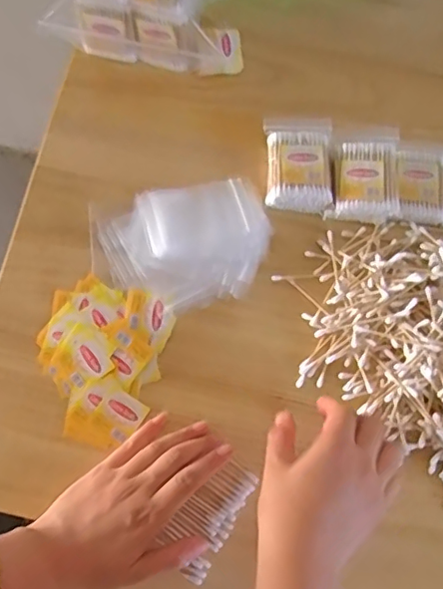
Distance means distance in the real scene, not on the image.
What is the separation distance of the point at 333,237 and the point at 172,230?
0.156m

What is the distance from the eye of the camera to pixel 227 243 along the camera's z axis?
1.753 ft

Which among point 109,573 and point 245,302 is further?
point 245,302

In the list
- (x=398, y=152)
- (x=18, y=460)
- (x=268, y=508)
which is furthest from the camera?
(x=398, y=152)

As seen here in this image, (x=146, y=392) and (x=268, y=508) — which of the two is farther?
(x=146, y=392)

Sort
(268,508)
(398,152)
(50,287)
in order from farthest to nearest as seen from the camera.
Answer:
(398,152) → (50,287) → (268,508)

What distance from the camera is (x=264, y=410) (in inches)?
19.42

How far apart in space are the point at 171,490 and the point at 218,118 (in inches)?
14.77

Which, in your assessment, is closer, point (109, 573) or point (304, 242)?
point (109, 573)

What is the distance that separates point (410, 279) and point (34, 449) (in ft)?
1.176

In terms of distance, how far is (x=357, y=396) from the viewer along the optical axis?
1.609 ft

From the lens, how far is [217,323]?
1.701 ft

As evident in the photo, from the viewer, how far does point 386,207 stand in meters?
0.539

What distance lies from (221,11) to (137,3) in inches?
6.11

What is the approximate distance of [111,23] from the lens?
1.869 ft

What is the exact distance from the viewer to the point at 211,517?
0.449 metres

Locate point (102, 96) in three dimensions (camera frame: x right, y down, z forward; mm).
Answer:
(-123, -200, 589)

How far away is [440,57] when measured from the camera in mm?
657

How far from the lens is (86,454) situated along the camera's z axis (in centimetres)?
46.4

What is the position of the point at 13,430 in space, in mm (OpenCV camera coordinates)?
(-179, 117, 467)

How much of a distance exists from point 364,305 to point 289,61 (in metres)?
0.293

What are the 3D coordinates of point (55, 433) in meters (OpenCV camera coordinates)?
(-0.143, 0.120, 0.468)

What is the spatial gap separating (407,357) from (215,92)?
33.2 centimetres
